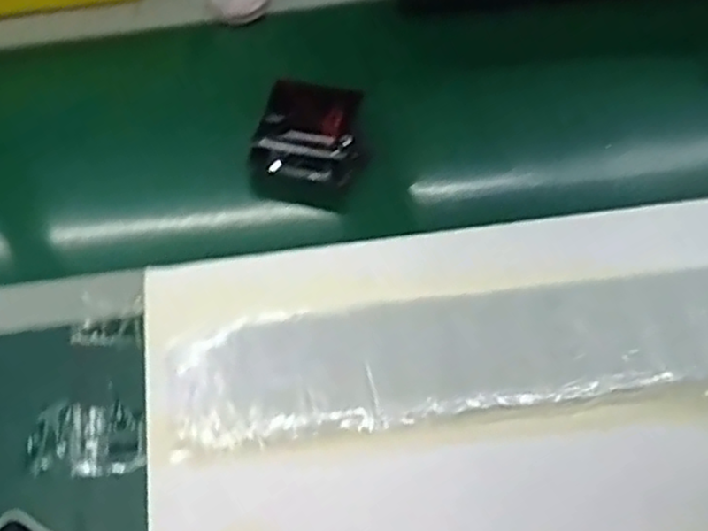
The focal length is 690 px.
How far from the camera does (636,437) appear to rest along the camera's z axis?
0.506 m

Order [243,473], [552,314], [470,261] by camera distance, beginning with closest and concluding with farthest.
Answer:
[243,473]
[552,314]
[470,261]

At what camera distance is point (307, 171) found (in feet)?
2.000

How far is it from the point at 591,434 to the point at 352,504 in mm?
177

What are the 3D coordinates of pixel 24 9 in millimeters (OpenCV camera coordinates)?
(-335, -257, 696)

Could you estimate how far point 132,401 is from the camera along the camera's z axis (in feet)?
1.654

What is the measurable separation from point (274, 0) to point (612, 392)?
1.646 feet

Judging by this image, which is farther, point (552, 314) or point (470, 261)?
point (470, 261)

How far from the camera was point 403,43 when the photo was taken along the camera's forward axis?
937 mm

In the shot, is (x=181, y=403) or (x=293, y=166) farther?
(x=293, y=166)

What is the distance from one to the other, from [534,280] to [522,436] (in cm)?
13.6

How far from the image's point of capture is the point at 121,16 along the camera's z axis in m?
0.722

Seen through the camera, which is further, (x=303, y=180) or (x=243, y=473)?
(x=303, y=180)

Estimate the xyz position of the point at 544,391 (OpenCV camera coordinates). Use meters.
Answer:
(0.130, 0.089, 0.491)

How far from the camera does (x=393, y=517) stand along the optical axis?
481 mm

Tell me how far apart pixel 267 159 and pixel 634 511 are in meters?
0.395

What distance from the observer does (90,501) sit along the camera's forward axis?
454 mm

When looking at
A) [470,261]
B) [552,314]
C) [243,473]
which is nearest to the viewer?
[243,473]

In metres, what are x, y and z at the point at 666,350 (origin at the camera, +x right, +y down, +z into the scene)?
(0.218, 0.062, 0.512)

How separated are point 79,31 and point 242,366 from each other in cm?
43.8

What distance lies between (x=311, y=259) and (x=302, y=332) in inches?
3.56

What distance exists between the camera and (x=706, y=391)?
49.4 cm

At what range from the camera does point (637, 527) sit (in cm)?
50.5
